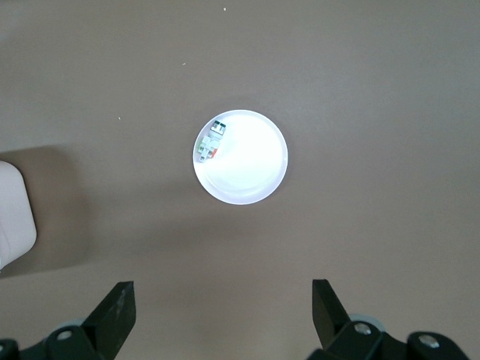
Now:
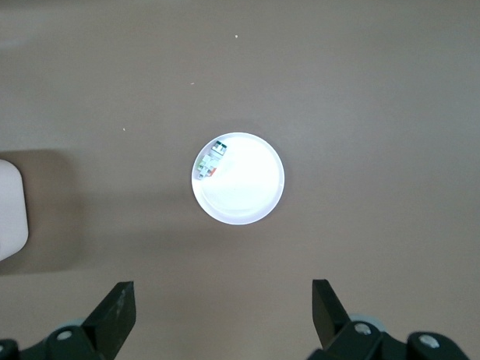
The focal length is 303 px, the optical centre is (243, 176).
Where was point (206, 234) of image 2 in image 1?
[213, 216]
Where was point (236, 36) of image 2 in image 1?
[224, 8]
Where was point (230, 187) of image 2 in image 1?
[233, 167]
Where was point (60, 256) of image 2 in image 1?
[70, 252]
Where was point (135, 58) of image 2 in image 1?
[122, 43]
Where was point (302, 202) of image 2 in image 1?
[308, 176]
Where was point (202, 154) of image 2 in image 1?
[201, 136]
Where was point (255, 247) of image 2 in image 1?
[264, 225]
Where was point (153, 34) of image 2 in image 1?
[138, 15]
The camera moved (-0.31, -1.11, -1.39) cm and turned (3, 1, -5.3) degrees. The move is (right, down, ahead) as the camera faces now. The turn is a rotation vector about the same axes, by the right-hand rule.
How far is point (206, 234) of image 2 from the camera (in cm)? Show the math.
Match in image 1: (213, 216)
Lens distortion: small
Without the rotation = (213, 216) rotated by (-3, -1, 5.3) degrees = (203, 229)
Disparity in y = 229 − 234 = -5 px, too small to triangulate
Estimated depth ≈ 62.6 cm
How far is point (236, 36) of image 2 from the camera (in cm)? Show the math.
Match in image 1: (224, 8)
Lens distortion: small
Without the rotation = (224, 8) rotated by (-3, -1, 5.3) degrees = (234, 27)
Disparity in y = 27 − 36 = -9 px, too small to triangulate
Estimated depth ≈ 60.0 cm
